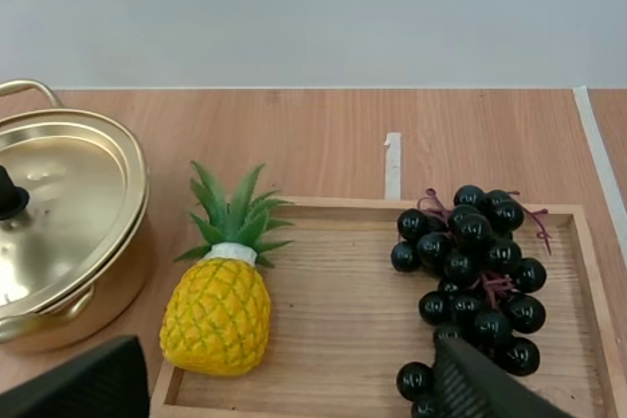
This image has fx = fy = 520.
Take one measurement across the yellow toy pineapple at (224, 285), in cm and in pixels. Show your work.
True size ≈ 12.7 cm
Opposite edges: (207, 374), (246, 176)
Size in pixels = √((246 - 207)² + (374 - 176)²) = 202 px
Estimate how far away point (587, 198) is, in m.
0.39
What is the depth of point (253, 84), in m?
0.48
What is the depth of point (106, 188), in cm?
32.5
